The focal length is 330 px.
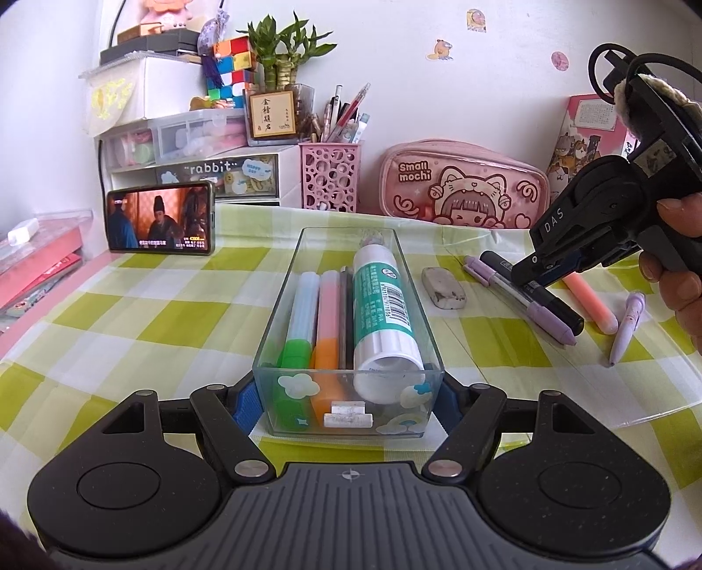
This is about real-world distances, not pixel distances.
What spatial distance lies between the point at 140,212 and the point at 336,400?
1.048ft

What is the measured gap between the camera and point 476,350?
19.1 centimetres

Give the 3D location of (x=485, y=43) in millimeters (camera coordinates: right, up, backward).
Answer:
(185, 345, -320)

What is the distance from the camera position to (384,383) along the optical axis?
0.112m

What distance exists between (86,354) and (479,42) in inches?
21.52

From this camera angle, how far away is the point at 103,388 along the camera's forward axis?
14.6cm

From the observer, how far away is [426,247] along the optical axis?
0.326 meters

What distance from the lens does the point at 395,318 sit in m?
0.138

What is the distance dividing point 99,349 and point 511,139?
522 millimetres

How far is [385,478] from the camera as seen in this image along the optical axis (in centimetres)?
5.8

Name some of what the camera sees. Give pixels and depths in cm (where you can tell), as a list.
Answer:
- orange-capped marker [329,315]
- phone [159,216]: 29.9 cm
- glue stick [382,307]: 14.5 cm
- clear plastic tray [280,307]
- green-capped marker [300,315]

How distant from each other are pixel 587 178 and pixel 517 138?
334 millimetres

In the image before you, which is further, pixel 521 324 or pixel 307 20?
pixel 307 20

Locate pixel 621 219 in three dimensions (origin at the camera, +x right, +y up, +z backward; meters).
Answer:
(0.151, 0.043, -0.133)

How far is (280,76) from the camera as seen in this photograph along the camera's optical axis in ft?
1.068

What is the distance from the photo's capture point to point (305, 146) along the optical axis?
361 mm

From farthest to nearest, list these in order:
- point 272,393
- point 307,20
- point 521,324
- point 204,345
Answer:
1. point 307,20
2. point 521,324
3. point 204,345
4. point 272,393

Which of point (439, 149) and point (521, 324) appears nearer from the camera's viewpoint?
point (521, 324)
